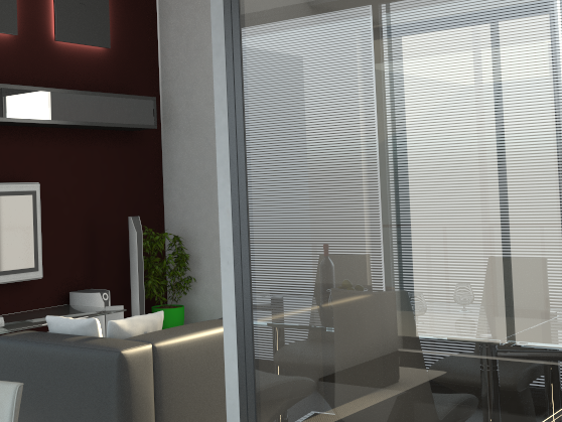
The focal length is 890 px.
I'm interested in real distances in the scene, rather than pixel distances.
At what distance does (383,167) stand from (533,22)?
54 centimetres

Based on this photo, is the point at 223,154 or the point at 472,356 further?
the point at 223,154

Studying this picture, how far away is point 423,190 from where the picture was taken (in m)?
2.38

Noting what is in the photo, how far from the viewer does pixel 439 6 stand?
2.34 metres

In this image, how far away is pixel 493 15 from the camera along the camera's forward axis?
226cm

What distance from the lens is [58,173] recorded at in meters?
7.76

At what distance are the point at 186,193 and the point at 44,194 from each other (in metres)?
1.59

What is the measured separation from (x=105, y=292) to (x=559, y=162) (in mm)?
5994

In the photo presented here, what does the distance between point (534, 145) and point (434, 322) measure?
0.52m

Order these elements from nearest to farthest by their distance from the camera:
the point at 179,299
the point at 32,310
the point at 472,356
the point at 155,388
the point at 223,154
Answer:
1. the point at 472,356
2. the point at 223,154
3. the point at 155,388
4. the point at 32,310
5. the point at 179,299

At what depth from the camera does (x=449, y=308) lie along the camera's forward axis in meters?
2.36

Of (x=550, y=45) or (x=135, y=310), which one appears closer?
(x=550, y=45)

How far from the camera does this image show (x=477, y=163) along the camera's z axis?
230 centimetres

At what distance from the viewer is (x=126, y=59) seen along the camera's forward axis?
848 centimetres

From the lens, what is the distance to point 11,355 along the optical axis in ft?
14.6

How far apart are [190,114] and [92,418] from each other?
16.1 ft

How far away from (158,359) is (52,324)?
72 centimetres

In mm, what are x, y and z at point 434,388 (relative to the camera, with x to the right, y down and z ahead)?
(394, 457, 2396)

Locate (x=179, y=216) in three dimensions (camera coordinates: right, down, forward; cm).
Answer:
(-100, 5, 880)

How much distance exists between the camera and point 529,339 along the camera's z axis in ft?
7.39

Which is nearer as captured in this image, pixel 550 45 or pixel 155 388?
pixel 550 45

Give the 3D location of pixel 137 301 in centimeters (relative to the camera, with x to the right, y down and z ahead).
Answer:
(-127, 80, 791)

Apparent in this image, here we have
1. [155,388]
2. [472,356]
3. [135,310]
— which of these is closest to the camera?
[472,356]
